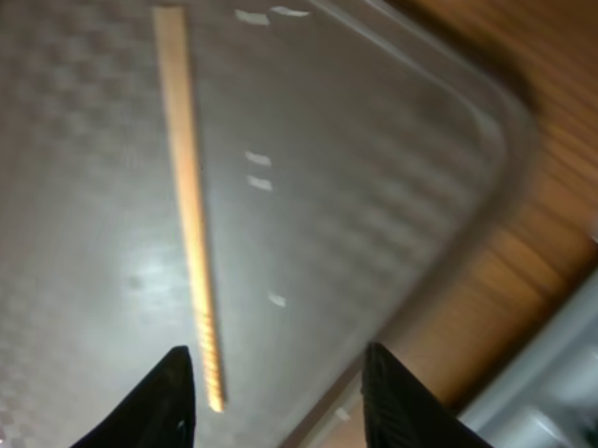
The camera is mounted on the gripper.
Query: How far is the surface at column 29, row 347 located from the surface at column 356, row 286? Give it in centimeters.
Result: 22.4
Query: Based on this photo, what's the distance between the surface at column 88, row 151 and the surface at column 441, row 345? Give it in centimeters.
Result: 23.6
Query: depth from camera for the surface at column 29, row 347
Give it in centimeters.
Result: 28.1
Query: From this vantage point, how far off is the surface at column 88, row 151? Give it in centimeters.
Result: 23.9
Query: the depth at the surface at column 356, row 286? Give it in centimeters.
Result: 24.8
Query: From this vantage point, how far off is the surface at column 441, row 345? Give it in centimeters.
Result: 25.6
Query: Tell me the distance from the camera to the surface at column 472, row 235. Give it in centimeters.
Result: 23.2
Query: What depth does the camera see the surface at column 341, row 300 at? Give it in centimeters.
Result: 25.1
